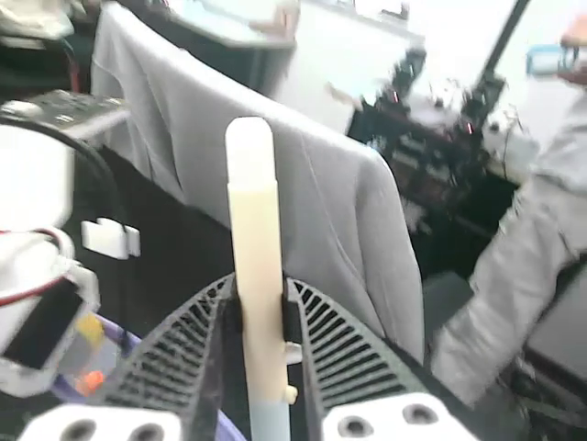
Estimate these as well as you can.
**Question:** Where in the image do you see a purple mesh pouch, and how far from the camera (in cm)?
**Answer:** I don't see any purple mesh pouch in this image.

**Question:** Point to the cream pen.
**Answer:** (252, 203)

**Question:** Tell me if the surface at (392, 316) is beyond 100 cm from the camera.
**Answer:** No

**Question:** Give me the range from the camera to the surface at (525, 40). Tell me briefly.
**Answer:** Its depth is about 156.8 cm.

